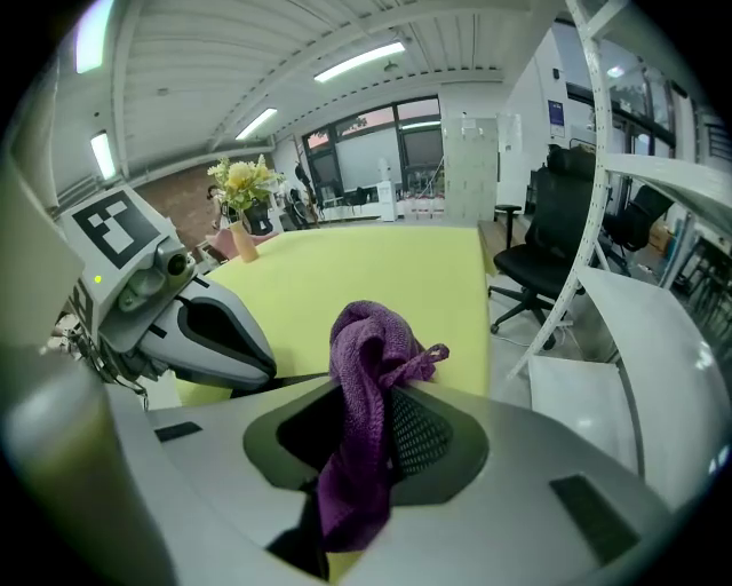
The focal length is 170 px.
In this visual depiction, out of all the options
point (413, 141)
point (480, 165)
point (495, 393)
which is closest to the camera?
point (495, 393)

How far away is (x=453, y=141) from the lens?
2.116 metres

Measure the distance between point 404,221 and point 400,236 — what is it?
3.475 meters

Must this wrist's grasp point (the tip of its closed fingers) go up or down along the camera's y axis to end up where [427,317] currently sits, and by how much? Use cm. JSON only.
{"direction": "up", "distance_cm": 2.4}

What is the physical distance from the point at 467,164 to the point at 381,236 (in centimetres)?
311.7

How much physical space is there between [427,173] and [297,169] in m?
2.612

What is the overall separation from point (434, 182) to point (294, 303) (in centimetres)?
390.3

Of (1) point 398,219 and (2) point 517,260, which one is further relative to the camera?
(1) point 398,219

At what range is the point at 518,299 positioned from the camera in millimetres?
1018

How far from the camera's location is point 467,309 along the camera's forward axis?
0.193 metres

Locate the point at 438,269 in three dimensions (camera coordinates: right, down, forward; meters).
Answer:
(0.122, -0.039, 0.277)

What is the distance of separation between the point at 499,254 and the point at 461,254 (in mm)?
911

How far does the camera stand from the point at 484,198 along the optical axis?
2.421 m

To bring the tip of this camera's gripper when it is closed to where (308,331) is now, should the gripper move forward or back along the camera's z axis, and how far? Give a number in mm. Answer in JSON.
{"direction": "forward", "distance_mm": 104}

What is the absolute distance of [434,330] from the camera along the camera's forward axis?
179mm

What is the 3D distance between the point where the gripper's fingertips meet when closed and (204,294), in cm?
14.0

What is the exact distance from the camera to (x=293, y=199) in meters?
3.987

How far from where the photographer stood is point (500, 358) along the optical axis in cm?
83.8

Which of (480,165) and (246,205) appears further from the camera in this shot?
(480,165)

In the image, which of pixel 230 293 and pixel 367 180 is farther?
pixel 367 180

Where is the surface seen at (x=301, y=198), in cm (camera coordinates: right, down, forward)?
(-167.7, -246.4, 406.0)

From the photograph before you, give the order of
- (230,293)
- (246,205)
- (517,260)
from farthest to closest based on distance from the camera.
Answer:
(517,260) > (246,205) > (230,293)

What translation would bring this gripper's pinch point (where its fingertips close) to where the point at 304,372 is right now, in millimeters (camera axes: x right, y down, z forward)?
(-54, 27, 54)

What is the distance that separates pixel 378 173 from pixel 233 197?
13.331 feet

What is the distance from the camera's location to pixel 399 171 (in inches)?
129.81

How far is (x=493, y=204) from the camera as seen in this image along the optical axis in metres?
2.395

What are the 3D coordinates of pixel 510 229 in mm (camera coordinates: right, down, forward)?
(953, -417, 909)
